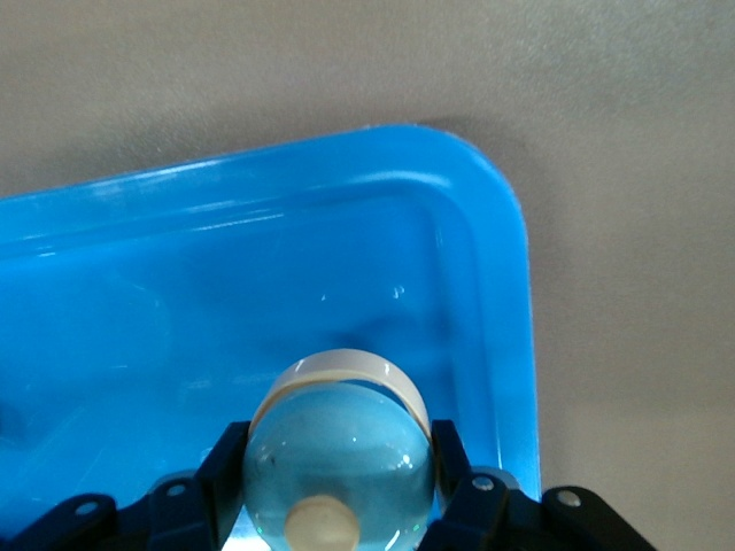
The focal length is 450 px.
Which sits further from the lens, the blue bell at (338, 459) or the point at (171, 416)? -> the point at (171, 416)
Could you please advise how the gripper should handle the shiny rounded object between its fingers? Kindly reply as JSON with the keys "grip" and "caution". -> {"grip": "Hold it gently and evenly from both sides", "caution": "Its smooth, curved surface may slip, so avoid squeezing hard or moving suddenly"}
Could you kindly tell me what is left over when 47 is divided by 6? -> A remainder of 5
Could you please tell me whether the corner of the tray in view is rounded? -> Yes, the tray's visible corner is rounded.
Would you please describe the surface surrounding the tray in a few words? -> A plain greyish-beige surface
